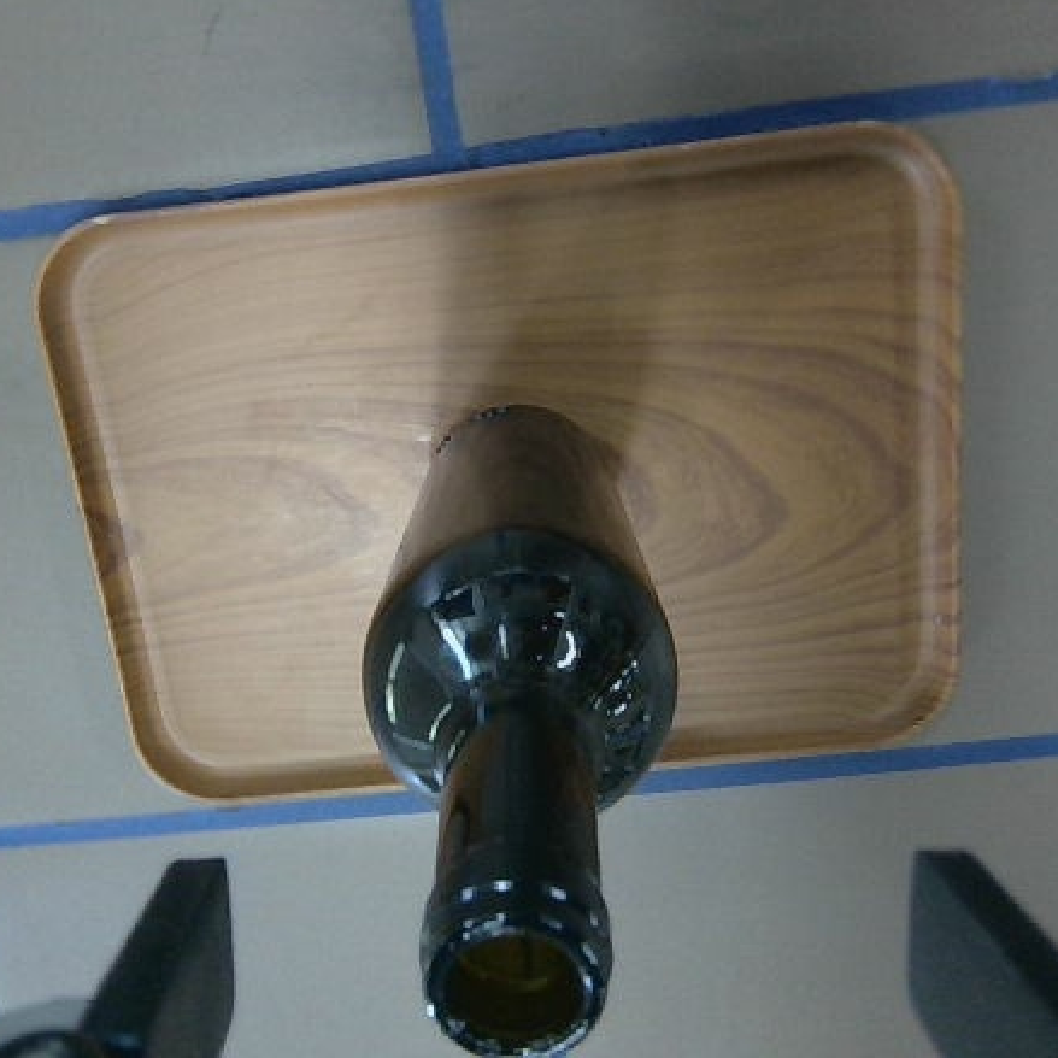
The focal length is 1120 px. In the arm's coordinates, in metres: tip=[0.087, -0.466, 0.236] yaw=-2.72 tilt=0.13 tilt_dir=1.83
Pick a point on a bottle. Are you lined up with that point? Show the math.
Bottle: pixel (521, 678)
Spot straight below the gripper: (557, 820)
Offset right in the image ≈ -0.005 m
Offset up in the image ≈ 0.002 m
Image right, in the arm's axes = (cos(yaw), sin(yaw)) = (cos(-2.72), sin(-2.72)) = (-0.912, -0.409)
Image up, in the arm's axes = (-sin(yaw), cos(yaw)) = (0.409, -0.912)
Move = offset right × image right + offset up × image up = -0.005 × (-0.912, -0.409) + 0.002 × (0.409, -0.912) = (0.005, 0.000) m
New position = tip + move = (0.087, -0.466) + (0.005, 0.000) = (0.092, -0.466) m
Length of the move = √(0.005² + 0.000²) = 0.005 m
Lined up (within 0.02 m)? 0.005 < 0.02, so yes
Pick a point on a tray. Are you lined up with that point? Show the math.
Tray: pixel (736, 309)
Spot straight below the gripper: (557, 820)
Offset right in the image ≈ 0.071 m
Offset up in the image ≈ 0.057 m
Image right, in the arm's axes = (cos(yaw), sin(yaw)) = (cos(-2.72), sin(-2.72)) = (-0.912, -0.409)
Image up, in the arm's axes = (-sin(yaw), cos(yaw)) = (0.409, -0.912)
Move = offset right × image right + offset up × image up = 0.071 × (-0.912, -0.409) + 0.057 × (0.409, -0.912) = (-0.041, -0.081) m
New position = tip + move = (0.087, -0.466) + (-0.041, -0.081) = (0.046, -0.547) m
Length of the move = √((-0.041)² + (-0.081)²) = 0.091 m
Lined up (within 0.02 m)? 0.091 ≥ 0.02, so no
